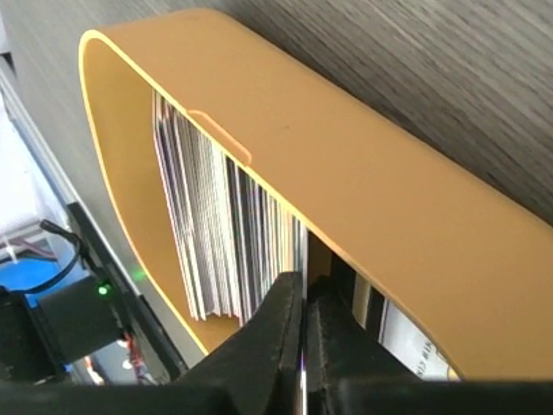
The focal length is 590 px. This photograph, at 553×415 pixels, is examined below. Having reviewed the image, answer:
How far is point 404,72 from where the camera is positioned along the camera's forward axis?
0.134 metres

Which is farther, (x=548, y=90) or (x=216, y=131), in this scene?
(x=216, y=131)

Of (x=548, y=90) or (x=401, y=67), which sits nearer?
(x=548, y=90)

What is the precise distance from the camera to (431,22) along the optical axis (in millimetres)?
122

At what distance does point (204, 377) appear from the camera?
83 mm

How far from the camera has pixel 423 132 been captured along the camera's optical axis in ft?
0.447

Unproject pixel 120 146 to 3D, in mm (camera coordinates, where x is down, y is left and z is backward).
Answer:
(-22, 56, -217)

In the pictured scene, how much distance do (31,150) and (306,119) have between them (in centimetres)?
58.9

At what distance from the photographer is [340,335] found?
9.8 cm

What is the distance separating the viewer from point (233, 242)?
0.591 feet

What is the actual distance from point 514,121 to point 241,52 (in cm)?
7.7

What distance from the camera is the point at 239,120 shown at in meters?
0.133

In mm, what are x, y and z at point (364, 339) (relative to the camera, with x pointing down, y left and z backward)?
(22, -15, -96)

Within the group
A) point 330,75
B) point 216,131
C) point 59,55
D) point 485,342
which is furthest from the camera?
point 59,55

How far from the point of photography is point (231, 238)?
18.0cm

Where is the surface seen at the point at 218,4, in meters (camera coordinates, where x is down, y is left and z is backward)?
(-0.067, 0.019, -0.196)

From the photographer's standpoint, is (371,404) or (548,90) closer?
(371,404)

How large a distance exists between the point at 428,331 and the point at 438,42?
2.52 inches

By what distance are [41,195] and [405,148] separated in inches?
26.15

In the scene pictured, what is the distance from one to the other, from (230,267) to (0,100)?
0.606m

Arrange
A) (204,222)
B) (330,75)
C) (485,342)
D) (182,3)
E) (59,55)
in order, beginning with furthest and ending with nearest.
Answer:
(59,55), (182,3), (204,222), (330,75), (485,342)

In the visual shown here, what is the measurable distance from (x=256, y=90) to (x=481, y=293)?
75mm

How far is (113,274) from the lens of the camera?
511 millimetres
